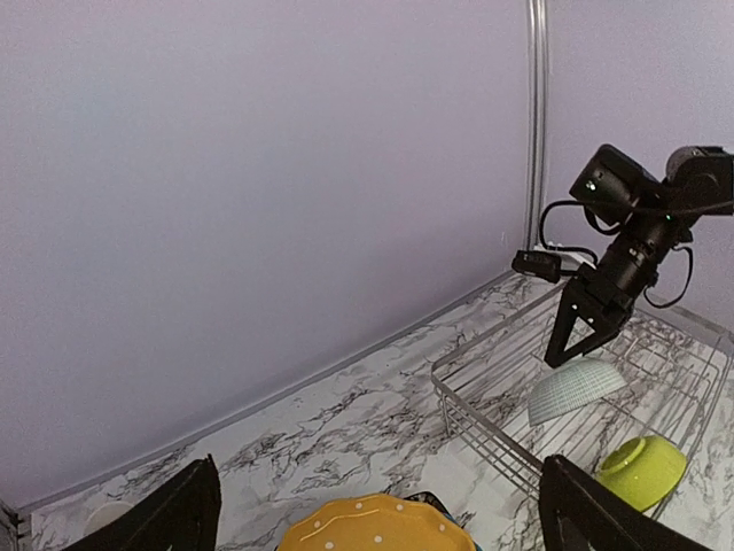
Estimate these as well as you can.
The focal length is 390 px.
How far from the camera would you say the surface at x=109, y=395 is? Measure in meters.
0.427

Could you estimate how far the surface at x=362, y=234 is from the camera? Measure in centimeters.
59.5

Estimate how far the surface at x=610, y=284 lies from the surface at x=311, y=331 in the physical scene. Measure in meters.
0.430

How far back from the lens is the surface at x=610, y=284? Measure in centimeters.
32.3

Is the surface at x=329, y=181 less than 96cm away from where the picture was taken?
Yep

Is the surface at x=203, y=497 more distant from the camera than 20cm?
Nope

